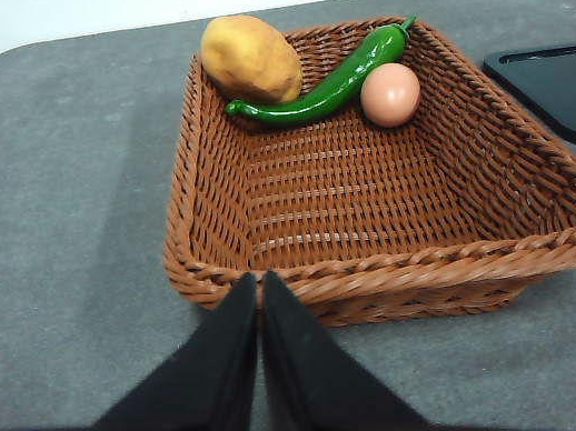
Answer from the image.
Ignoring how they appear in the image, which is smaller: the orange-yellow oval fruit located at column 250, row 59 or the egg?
The egg

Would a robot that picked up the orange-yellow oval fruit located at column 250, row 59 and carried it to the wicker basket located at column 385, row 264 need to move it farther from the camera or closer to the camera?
Closer

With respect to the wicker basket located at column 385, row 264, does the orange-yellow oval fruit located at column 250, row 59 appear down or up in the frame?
Up

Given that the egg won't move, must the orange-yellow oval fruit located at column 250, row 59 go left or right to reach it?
Right

